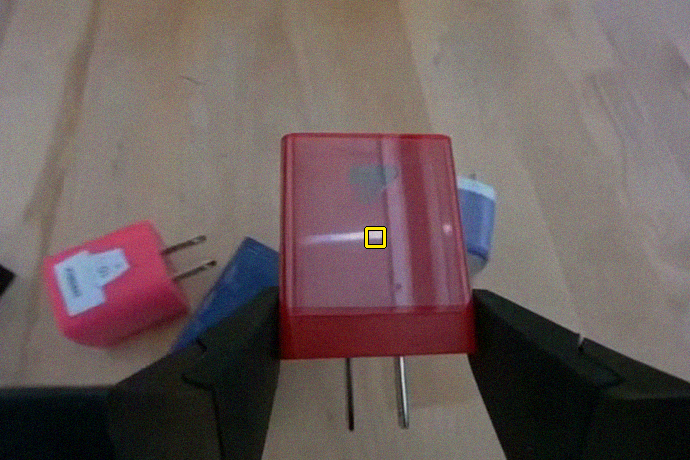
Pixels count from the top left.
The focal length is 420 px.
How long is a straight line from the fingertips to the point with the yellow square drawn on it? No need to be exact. Approx. 2 cm
